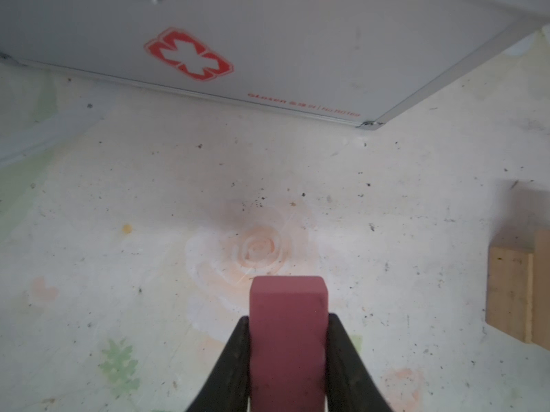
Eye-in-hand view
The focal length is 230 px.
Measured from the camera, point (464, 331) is 18.1 centimeters away.
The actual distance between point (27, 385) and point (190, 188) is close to 14.8 centimeters.
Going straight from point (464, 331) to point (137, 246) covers 25.4 centimeters.
